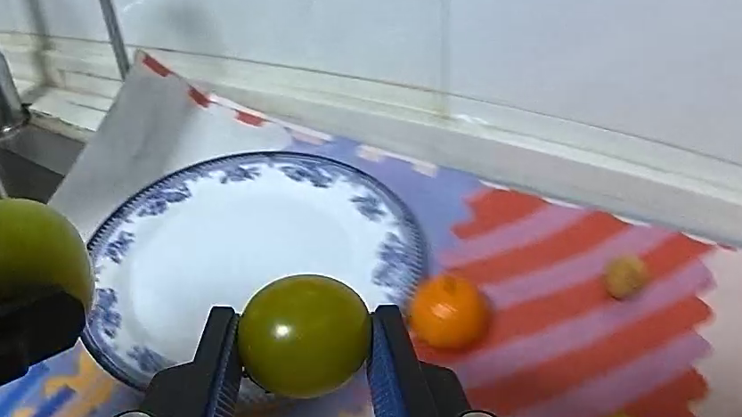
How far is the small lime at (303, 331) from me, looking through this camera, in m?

0.105 m.

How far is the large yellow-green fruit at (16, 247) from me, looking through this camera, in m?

0.141 m.

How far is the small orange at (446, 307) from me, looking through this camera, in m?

0.264 m.

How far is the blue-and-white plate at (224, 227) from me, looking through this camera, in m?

0.376 m.

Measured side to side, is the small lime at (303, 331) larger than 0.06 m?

No.

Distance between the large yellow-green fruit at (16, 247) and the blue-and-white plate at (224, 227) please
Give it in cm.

23.7 cm.

